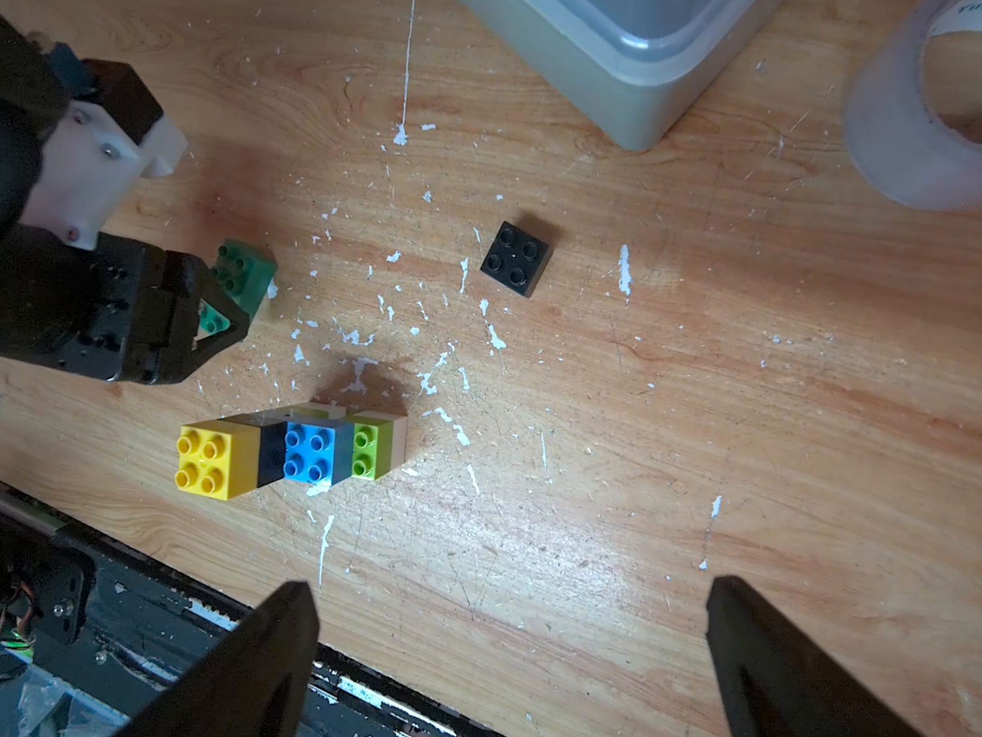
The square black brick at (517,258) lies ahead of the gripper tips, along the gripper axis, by 191 mm.
